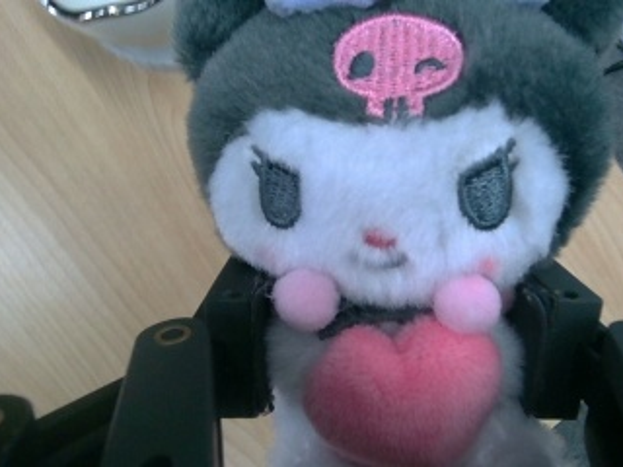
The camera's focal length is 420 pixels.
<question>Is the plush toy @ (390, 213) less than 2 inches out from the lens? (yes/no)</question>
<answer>No</answer>
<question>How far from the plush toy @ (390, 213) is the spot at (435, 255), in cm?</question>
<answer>1.0 centimetres</answer>
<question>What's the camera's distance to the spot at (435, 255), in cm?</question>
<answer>6.8 centimetres</answer>
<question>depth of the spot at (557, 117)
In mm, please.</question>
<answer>63 millimetres</answer>
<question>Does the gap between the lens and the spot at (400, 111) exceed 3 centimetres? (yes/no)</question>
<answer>Yes</answer>
